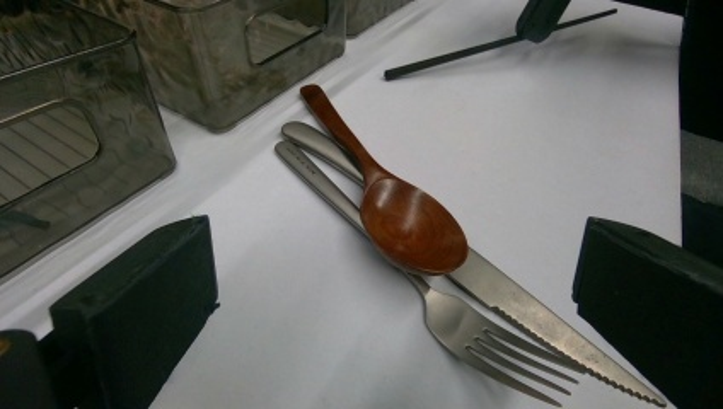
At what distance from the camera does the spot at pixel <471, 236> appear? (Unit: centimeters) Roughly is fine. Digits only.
20

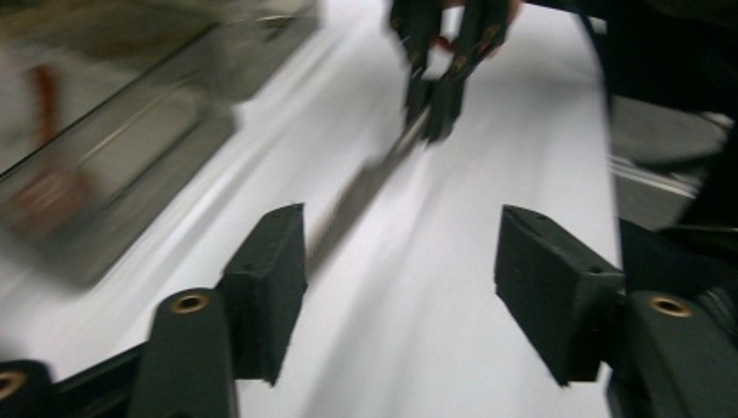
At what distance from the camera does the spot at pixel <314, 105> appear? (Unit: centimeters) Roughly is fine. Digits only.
30

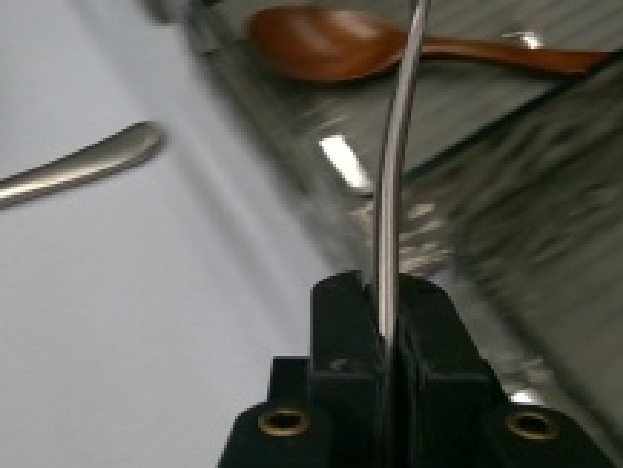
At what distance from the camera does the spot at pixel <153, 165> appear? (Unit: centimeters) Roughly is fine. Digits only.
27

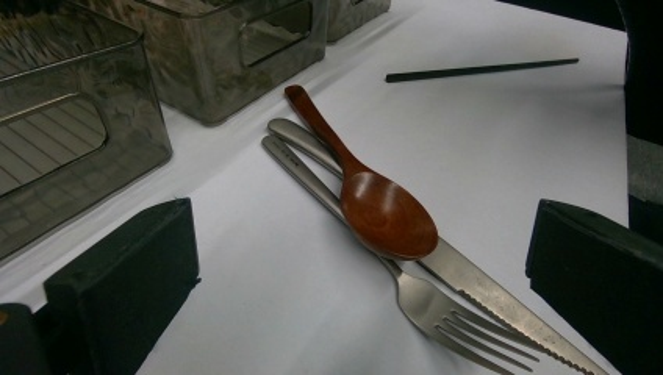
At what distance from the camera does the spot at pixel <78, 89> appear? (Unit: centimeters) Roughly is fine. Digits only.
15

